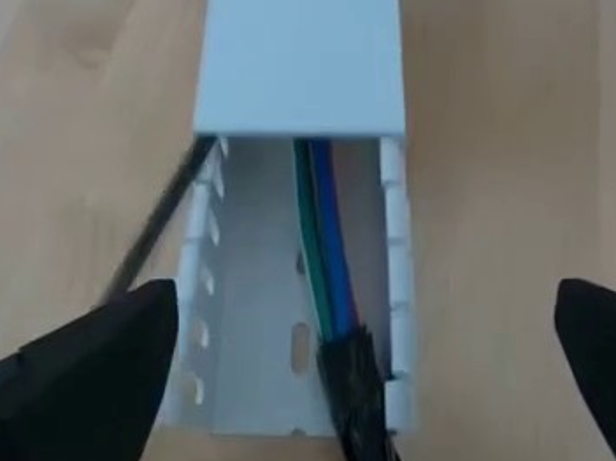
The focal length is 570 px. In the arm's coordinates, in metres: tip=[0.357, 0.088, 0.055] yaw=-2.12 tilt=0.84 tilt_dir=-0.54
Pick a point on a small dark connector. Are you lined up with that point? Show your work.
Small dark connector: at (362, 409)
Where the gripper would land if it went straight down: (364, 358)
Offset right in the picture ≈ -0.001 m
Offset up in the picture ≈ -0.014 m
Picture right, in the arm's axes = (cos(yaw), sin(yaw)) = (cos(-2.12), sin(-2.12)) = (-0.522, -0.853)
Picture up, in the arm's axes = (-sin(yaw), cos(yaw)) = (0.853, -0.522)
Move = offset right * picture right + offset up * picture up = -0.001 * (-0.522, -0.853) + (-0.014) * (0.853, -0.522) = (-0.011, 0.008) m
New position = tip + move = (0.357, 0.088) + (-0.011, 0.008) = (0.346, 0.096) m
Length of the move = sqrt((-0.011)^2 + 0.008^2) = 0.014 m
Lined up (within 0.02 m)? 0.014 < 0.02, so yes
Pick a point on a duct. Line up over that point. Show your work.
Duct: at (302, 42)
Where the gripper would land if it went straight down: (364, 358)
Offset right in the picture ≈ -0.015 m
Offset up in the picture ≈ 0.069 m
Picture right, in the arm's axes = (cos(yaw), sin(yaw)) = (cos(-2.12), sin(-2.12)) = (-0.522, -0.853)
Picture up, in the arm's axes = (-sin(yaw), cos(yaw)) = (0.853, -0.522)
Move = offset right * picture right + offset up * picture up = -0.015 * (-0.522, -0.853) + 0.069 * (0.853, -0.522) = (0.067, -0.023) m
New position = tip + move = (0.357, 0.088) + (0.067, -0.023) = (0.424, 0.065) m
Length of the move = sqrt(0.067^2 + (-0.023)^2) = 0.071 m
Lined up before the move (within 0.02 m)? 0.071 >= 0.02, so no
